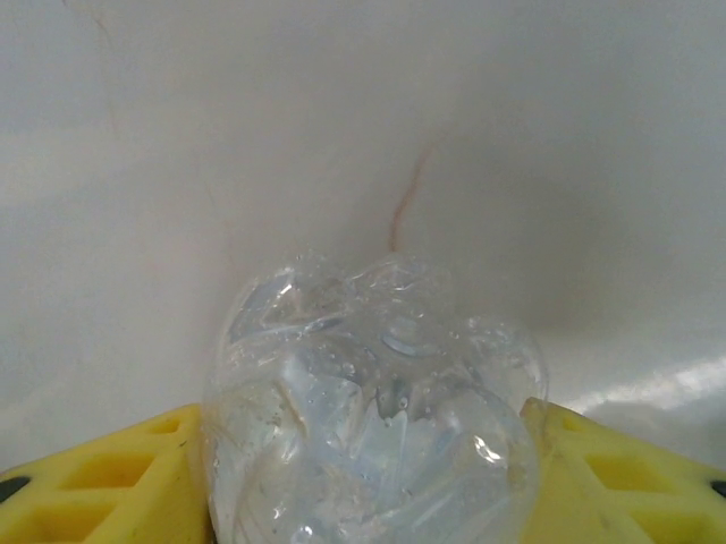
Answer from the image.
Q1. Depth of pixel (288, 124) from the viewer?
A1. Pixel (288, 124) lies at roughly 10.2 cm from the camera.

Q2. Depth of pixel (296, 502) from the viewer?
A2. Pixel (296, 502) lies at roughly 6.2 cm from the camera.

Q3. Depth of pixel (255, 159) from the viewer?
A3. Pixel (255, 159) lies at roughly 10.9 cm from the camera.

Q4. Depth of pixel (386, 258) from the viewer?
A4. Pixel (386, 258) lies at roughly 10.8 cm from the camera.

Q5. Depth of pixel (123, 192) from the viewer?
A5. Pixel (123, 192) lies at roughly 13.1 cm from the camera.

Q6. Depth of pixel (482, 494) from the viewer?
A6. Pixel (482, 494) lies at roughly 6.6 cm from the camera.

